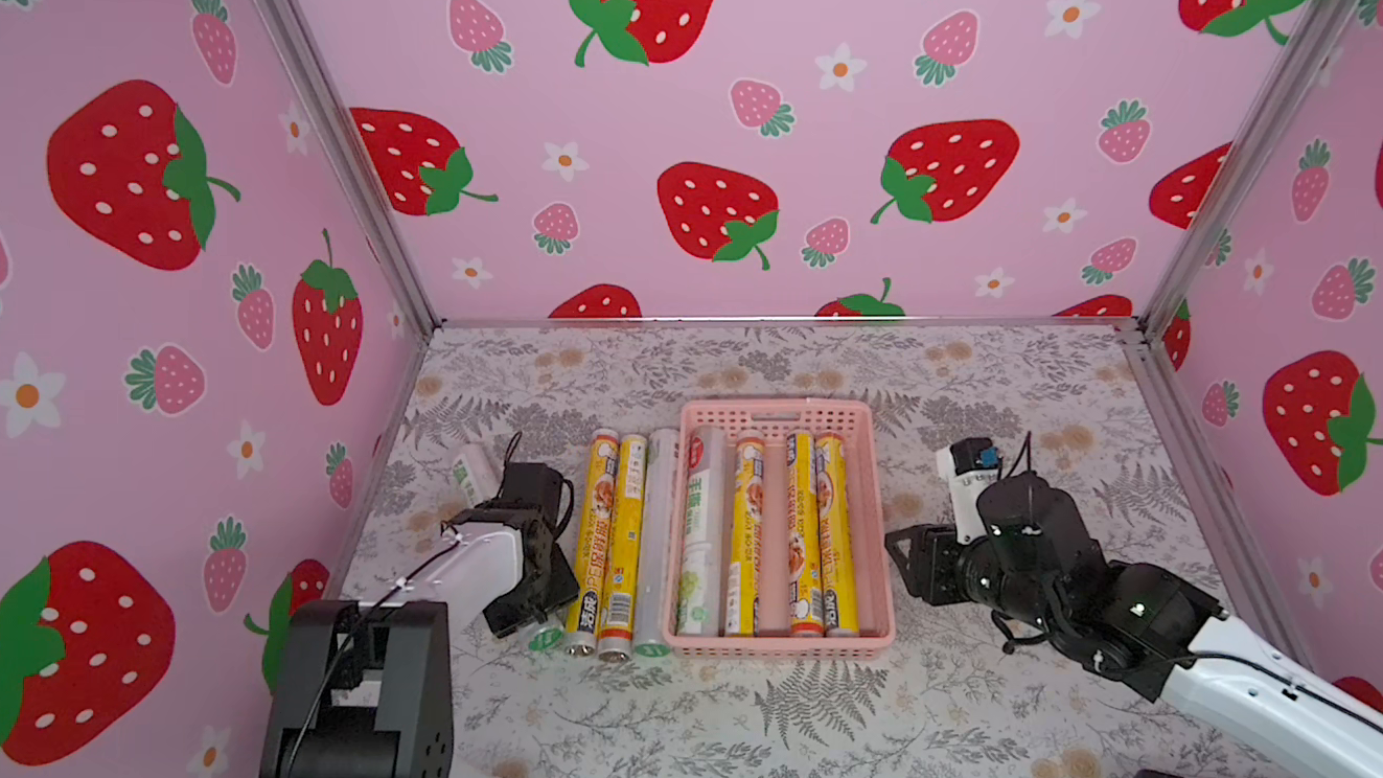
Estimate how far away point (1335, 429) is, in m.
0.89
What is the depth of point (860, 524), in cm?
99.2
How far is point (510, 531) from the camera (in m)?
0.66
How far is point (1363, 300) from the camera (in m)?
0.85
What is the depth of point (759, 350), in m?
1.21
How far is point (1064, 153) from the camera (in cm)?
105.1
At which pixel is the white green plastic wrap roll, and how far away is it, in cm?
(707, 497), 98.1 cm
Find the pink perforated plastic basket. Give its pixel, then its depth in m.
(858, 418), 1.031 m
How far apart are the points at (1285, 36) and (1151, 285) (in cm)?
40.1
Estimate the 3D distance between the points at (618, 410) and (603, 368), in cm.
9.1
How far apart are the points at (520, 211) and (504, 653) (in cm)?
61.4
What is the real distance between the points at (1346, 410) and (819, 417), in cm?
61.2
